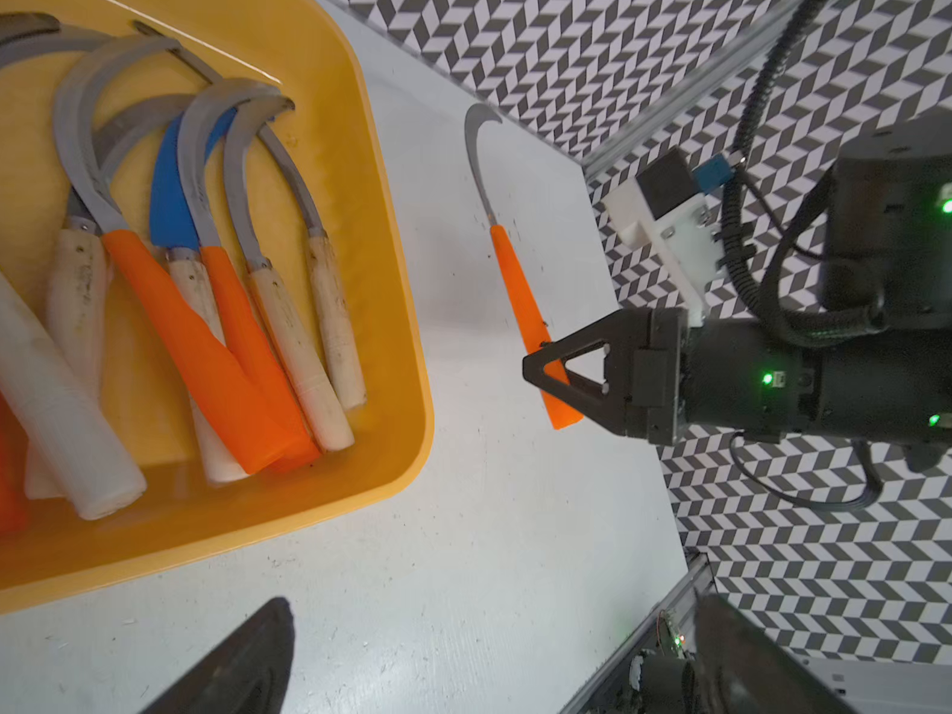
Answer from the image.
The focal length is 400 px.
1. How far is the blue blade in front of your fingers, counting only the direction they point?
A. 5.2 inches
B. 8.0 inches
B.
2. What forward advance puts the fingertips level with the orange handle at pixel (x=228, y=398)?
A. 5.1 inches
B. 11.2 inches
C. 2.4 inches
A.
3. wrist cam: the blue blade above or below the jaws' center line, how far
A. up: 1.9 inches
B. down: 1.9 inches
A.
4. State whether the orange handle at pixel (x=228, y=398) appears left or right of the gripper.
A. left
B. right
A.
5. How much do the fingers need to go left or right to get in line with the blue blade?
A. left: 7.2 inches
B. right: 7.2 inches
A.
